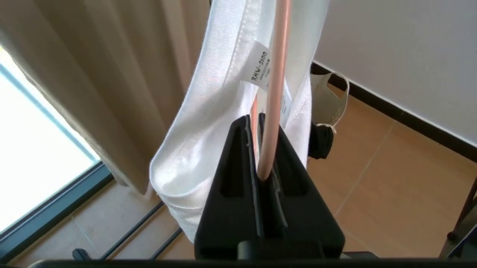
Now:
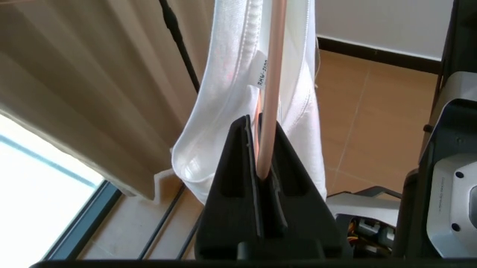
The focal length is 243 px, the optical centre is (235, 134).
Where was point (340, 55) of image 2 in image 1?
[366, 105]
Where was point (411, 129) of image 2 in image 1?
[418, 202]
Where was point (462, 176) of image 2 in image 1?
out of view
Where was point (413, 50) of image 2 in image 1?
[440, 123]
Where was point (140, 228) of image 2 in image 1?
[122, 219]
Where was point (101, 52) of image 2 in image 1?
[140, 44]
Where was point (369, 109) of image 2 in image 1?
[380, 168]
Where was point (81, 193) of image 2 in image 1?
[77, 165]
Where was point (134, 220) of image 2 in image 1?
[119, 208]
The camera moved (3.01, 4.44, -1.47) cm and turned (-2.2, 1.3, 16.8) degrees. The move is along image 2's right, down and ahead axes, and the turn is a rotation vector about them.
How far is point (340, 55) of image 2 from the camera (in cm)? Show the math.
In image 1: (366, 105)
Lens distortion: small
With the camera's turn undone = (366, 105) rotated by (2.2, -1.3, -16.8) degrees = (345, 60)
Parallax in x = 345 - 340 = 5 px, too small to triangulate
Estimated depth ≈ 168.4 cm
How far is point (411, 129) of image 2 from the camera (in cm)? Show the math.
In image 1: (418, 202)
Lens distortion: small
With the camera's turn undone = (418, 202) rotated by (2.2, -1.3, -16.8) degrees = (419, 138)
Parallax in y = 138 - 129 = 9 px, too small to triangulate
Estimated depth ≈ 130.2 cm
